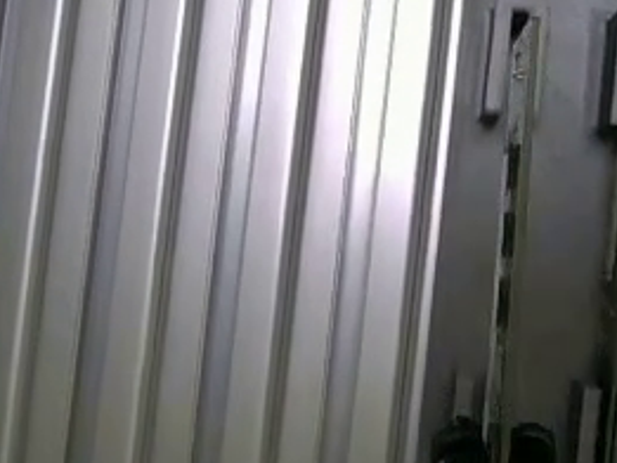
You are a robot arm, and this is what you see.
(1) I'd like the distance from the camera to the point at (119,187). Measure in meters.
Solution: 0.305 meters or so.
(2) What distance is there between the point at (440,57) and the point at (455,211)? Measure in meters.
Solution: 0.050 meters or so.
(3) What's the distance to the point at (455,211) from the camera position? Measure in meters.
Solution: The point at (455,211) sits about 0.284 meters away.
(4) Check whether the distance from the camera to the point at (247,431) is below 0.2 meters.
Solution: No
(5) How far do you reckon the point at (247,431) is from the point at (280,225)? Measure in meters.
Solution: Around 0.065 meters, point to point.
